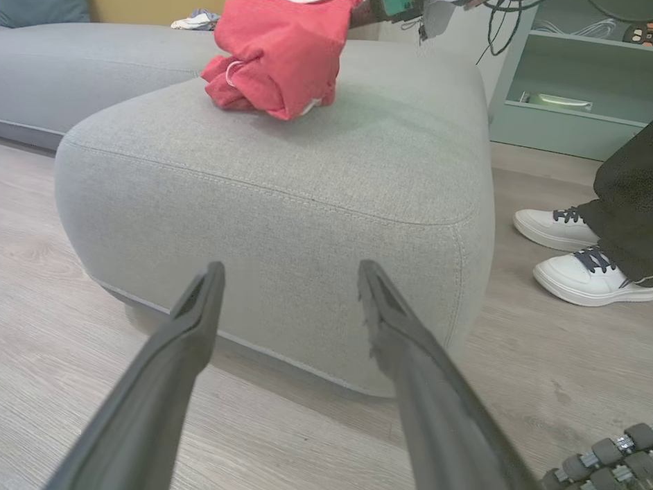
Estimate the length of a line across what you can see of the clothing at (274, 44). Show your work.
True size ≈ 13.7 cm
Edges: (215, 28), (339, 63)
Size in pixels = √((339 - 215)² + (63 - 28)²) = 129 px
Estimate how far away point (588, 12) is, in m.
1.149
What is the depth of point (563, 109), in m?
1.326
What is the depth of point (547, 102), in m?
1.365
